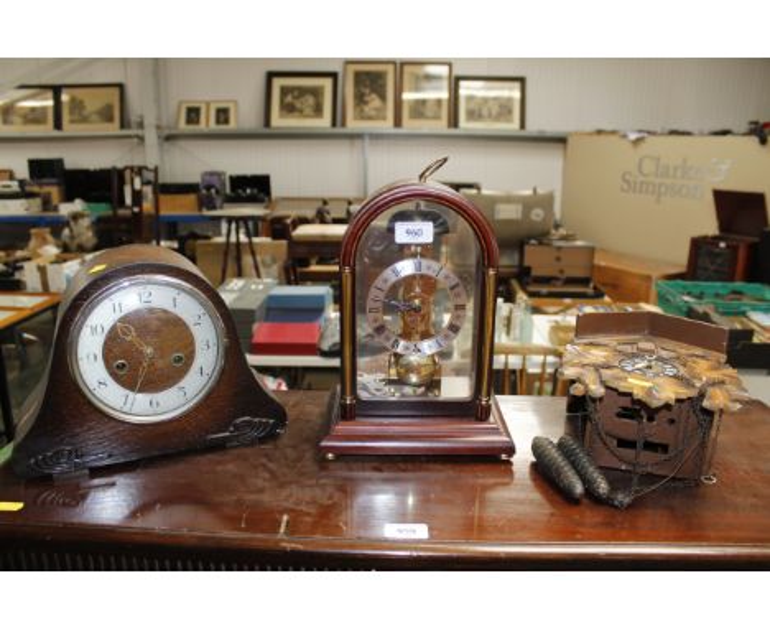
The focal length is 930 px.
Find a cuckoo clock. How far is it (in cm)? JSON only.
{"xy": [650, 391], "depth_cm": 85.3}
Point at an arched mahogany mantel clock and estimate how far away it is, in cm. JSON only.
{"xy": [417, 326], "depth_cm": 98.5}
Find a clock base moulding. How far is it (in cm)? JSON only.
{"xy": [417, 435], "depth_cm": 95.1}
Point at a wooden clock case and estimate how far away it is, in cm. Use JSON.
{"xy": [417, 415], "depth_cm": 97.1}
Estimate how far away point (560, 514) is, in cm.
85.4
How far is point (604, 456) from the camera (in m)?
0.913
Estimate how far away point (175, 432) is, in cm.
93.7
